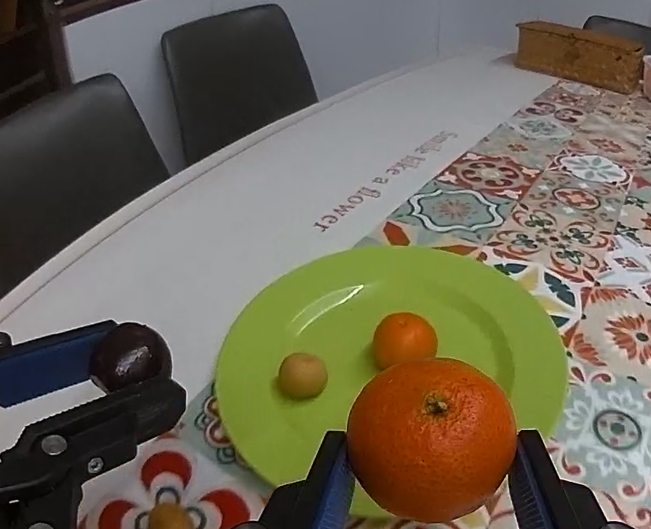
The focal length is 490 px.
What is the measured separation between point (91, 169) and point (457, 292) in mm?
753

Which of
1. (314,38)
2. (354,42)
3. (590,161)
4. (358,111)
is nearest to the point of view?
(590,161)

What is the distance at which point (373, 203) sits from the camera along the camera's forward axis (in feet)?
1.565

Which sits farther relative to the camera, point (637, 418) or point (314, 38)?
point (314, 38)

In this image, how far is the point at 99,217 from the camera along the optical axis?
33.02 inches

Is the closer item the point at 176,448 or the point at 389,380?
the point at 389,380

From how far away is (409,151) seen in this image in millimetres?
575

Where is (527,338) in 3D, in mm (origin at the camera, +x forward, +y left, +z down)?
(287, -128, 47)

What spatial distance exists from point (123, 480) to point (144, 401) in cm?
17.4

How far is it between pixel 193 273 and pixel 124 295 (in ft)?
0.223

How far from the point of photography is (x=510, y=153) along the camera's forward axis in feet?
1.803

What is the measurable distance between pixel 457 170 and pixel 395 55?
132.2 cm

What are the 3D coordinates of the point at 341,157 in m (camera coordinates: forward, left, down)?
(0.576, -0.016, -0.128)

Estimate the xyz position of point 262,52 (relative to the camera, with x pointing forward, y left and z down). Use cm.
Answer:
(111.4, 17.4, -52.0)

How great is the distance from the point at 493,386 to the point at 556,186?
437mm

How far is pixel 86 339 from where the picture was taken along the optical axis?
149 millimetres

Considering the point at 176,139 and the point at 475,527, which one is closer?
the point at 475,527

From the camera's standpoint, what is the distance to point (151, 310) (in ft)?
1.275

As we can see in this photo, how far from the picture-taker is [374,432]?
0.103 metres

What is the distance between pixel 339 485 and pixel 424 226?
0.353 m

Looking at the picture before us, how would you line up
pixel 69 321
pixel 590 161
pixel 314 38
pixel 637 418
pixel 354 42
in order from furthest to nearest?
pixel 354 42 > pixel 314 38 > pixel 590 161 > pixel 69 321 > pixel 637 418

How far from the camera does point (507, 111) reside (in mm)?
677

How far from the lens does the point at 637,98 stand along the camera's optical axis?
0.750m
